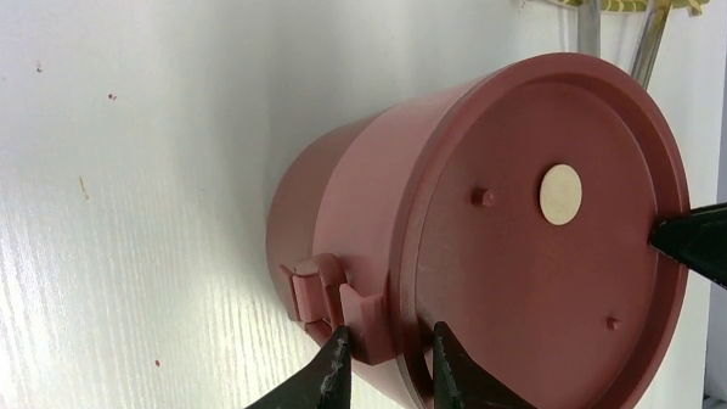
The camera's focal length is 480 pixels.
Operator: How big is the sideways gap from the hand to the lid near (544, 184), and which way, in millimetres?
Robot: I'd say 52 millimetres to the right.
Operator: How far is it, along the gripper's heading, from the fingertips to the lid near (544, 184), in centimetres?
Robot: 4.7 centimetres along the approach axis.
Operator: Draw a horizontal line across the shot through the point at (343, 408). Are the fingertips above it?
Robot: Yes.
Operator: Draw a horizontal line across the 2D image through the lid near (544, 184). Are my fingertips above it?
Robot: No.
